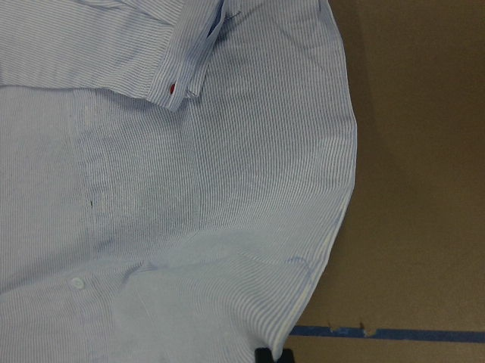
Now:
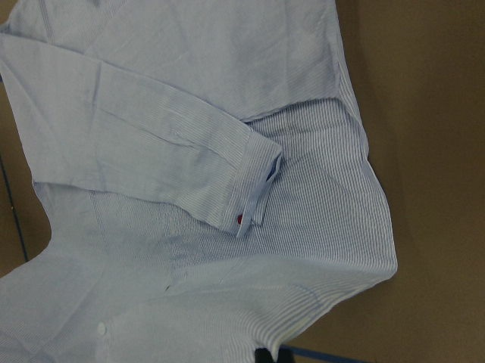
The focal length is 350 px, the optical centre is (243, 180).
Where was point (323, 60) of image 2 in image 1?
out of view
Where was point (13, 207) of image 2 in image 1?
out of view
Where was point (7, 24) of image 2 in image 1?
out of view
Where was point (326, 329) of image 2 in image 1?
hidden
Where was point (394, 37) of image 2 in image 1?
out of view
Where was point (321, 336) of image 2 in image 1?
hidden
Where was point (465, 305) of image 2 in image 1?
[418, 242]
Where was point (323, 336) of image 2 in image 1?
hidden
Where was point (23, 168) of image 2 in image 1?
out of view
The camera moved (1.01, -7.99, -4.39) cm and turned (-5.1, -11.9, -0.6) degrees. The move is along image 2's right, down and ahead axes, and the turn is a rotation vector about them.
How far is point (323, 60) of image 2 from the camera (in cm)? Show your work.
Match in image 1: out of view, so can't triangulate
Depth ≈ 31.7 cm
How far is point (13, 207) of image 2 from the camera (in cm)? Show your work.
Match in image 1: out of view, so can't triangulate
Depth ≈ 63.9 cm
